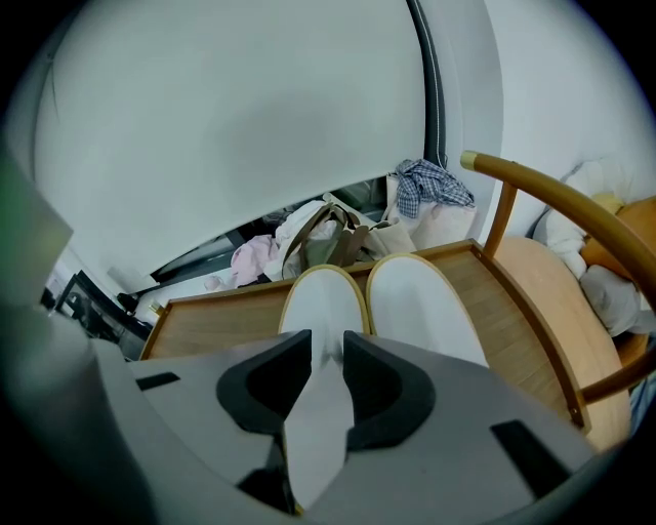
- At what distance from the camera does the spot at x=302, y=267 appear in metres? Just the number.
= 0.486
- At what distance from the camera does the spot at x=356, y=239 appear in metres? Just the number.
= 0.356
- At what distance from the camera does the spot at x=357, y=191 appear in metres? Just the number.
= 0.765
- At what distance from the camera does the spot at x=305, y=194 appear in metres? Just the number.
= 0.552
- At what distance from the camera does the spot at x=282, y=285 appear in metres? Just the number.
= 0.224
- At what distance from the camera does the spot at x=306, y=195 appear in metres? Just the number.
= 0.556
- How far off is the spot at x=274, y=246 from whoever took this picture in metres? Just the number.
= 0.652
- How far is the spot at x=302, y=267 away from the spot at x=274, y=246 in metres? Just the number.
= 0.241
